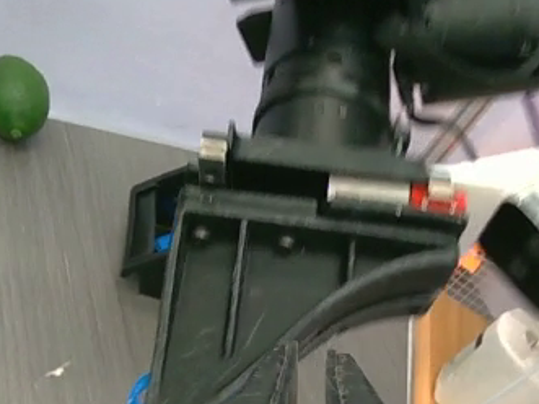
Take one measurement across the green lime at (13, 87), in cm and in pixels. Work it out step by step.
Real size ≈ 8.0 cm
Edge pixels: (13, 56), (13, 140)
Size in pixels = 140 - 56 = 84 px
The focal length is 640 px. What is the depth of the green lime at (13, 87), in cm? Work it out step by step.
Distance = focal length * real size / size in pixels = 640 * 8.0 / 84 = 61.0 cm
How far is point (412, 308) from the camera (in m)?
0.256
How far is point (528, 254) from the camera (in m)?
0.244
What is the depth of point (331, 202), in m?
0.217
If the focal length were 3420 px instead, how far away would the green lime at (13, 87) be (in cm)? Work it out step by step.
Distance = focal length * real size / size in pixels = 3420 * 8.0 / 84 = 325.7 cm
